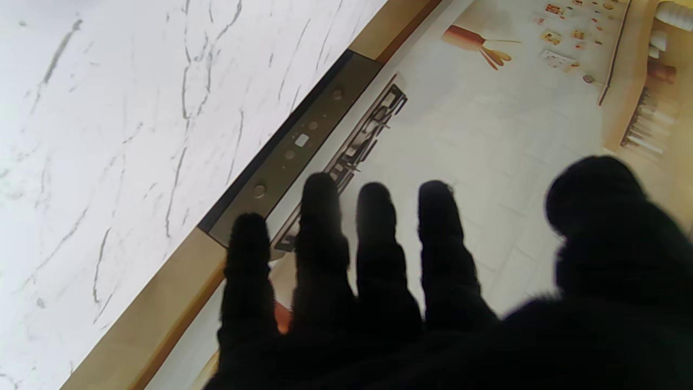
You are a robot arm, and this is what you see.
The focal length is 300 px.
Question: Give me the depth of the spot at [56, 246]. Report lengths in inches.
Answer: The camera is 8.9 in from the spot at [56, 246].

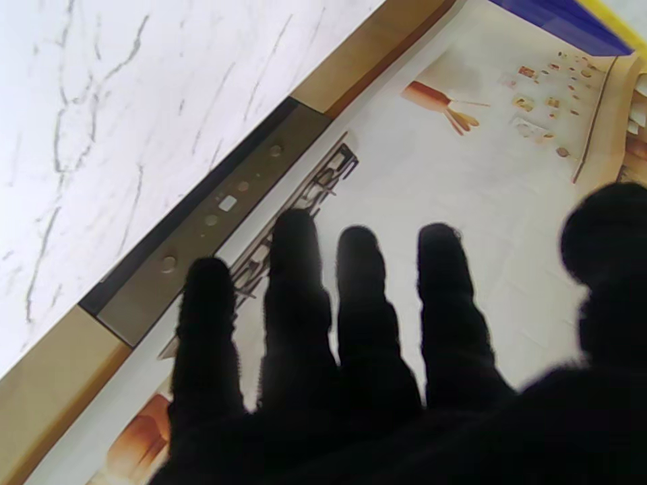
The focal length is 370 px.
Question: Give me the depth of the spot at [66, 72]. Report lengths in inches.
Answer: The camera is 8.9 in from the spot at [66, 72].

